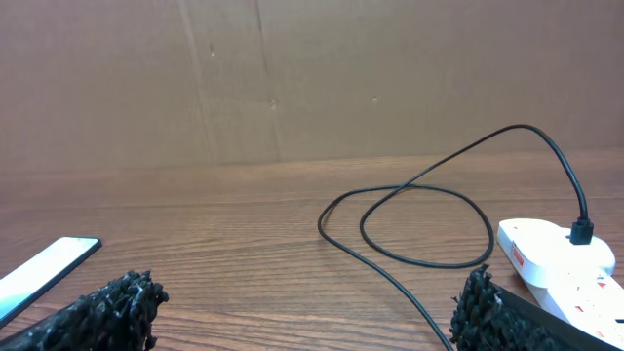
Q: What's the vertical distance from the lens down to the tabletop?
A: 256 millimetres
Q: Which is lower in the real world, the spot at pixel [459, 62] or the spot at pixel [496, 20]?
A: the spot at pixel [459, 62]
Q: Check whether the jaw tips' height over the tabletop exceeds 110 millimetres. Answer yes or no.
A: yes
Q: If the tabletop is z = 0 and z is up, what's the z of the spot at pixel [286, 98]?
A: 126 millimetres
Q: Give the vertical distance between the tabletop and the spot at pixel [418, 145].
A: 19 millimetres
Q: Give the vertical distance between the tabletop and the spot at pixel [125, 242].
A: 0 millimetres
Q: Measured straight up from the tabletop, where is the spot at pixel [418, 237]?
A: 0 millimetres
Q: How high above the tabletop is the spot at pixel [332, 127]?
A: 63 millimetres
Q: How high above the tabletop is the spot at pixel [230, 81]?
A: 167 millimetres
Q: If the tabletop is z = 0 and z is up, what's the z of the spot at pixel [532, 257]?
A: 46 millimetres
